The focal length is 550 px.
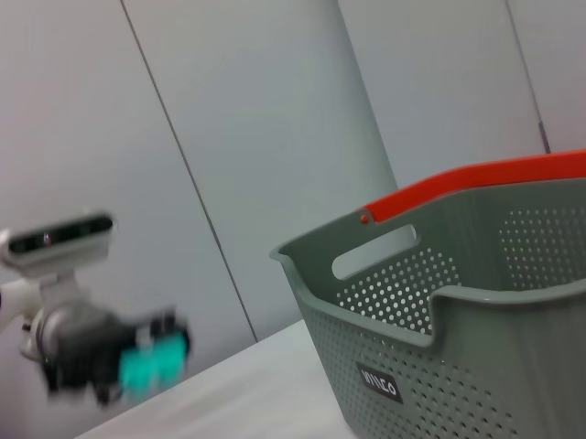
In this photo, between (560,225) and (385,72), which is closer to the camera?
(560,225)

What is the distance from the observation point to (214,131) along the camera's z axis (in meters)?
0.893

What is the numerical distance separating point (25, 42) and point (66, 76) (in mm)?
69

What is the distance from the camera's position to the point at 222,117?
896mm

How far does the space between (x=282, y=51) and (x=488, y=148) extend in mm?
396

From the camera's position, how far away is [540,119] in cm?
59.1

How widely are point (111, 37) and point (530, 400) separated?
2.527 ft

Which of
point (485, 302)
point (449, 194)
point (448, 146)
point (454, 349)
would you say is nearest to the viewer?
point (485, 302)

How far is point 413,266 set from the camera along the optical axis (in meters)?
0.632

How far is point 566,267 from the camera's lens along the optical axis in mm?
544

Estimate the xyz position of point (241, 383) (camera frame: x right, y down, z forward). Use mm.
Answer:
(-78, 224, 766)

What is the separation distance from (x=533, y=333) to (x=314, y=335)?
0.289m

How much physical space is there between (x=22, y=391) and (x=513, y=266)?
0.699 m

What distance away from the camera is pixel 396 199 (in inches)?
24.56

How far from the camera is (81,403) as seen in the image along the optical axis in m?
0.841

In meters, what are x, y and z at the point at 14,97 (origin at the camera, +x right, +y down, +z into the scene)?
(-0.401, -0.176, 0.791)

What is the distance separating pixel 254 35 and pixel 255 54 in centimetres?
3.0

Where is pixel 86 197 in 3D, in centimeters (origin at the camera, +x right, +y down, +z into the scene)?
(-31.6, -3.7, 83.2)

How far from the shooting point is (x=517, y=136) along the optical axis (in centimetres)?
63.7

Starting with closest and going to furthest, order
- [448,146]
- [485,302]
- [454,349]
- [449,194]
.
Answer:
[485,302], [454,349], [449,194], [448,146]

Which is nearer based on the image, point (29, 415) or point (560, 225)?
point (560, 225)

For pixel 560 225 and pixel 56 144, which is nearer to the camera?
pixel 560 225

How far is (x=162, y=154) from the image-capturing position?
86.7 cm
